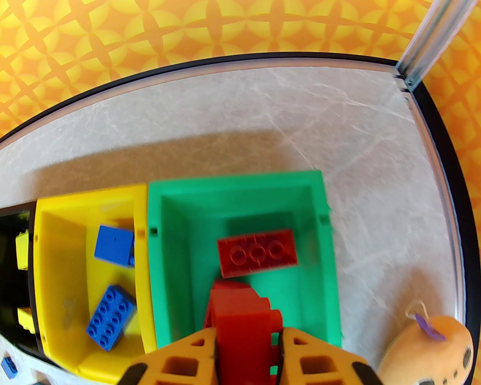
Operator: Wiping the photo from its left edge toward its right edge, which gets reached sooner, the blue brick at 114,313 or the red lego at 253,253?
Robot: the blue brick
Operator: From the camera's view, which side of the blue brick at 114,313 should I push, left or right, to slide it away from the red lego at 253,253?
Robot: right
